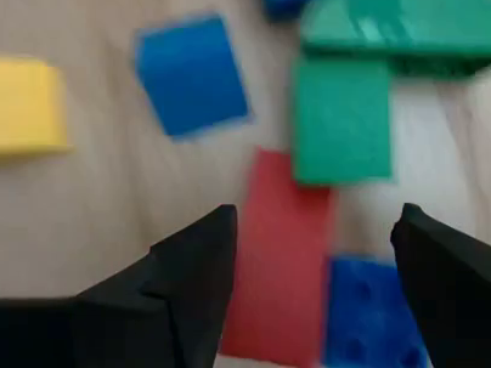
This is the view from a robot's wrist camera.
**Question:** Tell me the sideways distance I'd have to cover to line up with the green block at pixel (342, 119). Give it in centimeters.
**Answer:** Best guess: 0.7 cm right.

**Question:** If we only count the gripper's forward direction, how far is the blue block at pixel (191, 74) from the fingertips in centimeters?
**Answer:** 3.1 cm.

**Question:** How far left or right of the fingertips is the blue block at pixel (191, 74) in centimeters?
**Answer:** I'd say 3.9 cm left.

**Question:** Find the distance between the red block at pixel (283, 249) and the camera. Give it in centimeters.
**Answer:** I'd estimate 11.2 cm.

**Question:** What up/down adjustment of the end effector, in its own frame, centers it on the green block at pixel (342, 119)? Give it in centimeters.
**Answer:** Go 2.4 cm up.

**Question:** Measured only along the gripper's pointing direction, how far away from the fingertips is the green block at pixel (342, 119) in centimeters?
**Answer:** Around 1.5 cm forward.

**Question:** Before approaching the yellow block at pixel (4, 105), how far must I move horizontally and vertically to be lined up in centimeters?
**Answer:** About 10.0 cm left and 2.5 cm up.

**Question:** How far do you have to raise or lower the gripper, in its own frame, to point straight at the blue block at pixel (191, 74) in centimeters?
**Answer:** 3.4 cm up in the wrist view.

